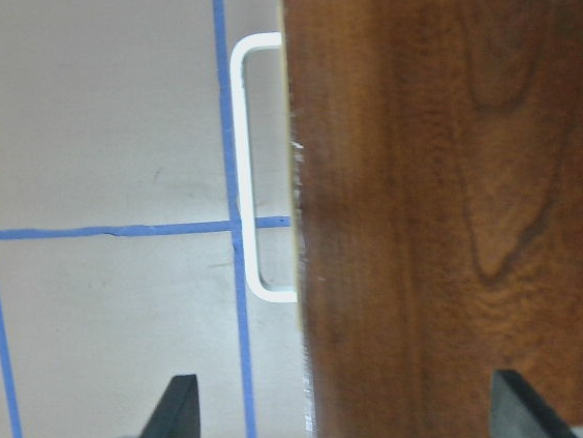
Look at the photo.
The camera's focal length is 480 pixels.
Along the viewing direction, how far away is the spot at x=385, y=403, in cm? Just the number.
26.6

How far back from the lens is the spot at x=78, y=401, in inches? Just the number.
19.7

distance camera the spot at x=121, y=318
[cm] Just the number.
48.4

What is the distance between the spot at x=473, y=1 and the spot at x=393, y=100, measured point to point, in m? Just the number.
0.061

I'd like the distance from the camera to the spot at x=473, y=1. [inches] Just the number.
9.1

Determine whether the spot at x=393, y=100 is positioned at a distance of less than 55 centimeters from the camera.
yep

